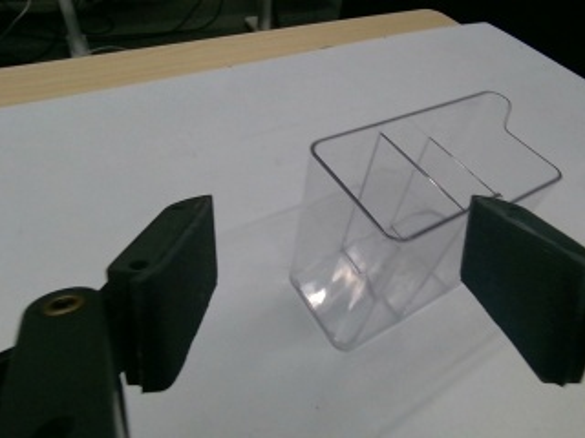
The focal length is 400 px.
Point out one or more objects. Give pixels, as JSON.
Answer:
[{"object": "organizer", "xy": [412, 227]}]

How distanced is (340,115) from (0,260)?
27.1 centimetres

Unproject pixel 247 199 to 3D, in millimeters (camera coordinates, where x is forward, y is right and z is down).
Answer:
(283, -31, -14)

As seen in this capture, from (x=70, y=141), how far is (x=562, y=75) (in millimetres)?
536

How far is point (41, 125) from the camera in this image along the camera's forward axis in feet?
1.022

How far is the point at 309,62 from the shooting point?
1.355 feet

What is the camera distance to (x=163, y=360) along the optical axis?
0.249 feet

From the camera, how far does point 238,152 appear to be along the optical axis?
31.3cm

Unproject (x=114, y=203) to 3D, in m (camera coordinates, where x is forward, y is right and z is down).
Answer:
(0.270, -0.118, -0.010)

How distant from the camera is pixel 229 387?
0.662 feet

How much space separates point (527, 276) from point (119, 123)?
31.7 centimetres

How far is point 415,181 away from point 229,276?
0.427ft

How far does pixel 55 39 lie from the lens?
1.523 metres

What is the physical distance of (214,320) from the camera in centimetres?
22.4

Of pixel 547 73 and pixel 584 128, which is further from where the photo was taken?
pixel 547 73

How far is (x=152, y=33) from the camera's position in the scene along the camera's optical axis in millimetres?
1641

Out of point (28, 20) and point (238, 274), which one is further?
point (28, 20)

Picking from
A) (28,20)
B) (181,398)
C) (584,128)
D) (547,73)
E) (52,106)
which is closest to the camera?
(181,398)
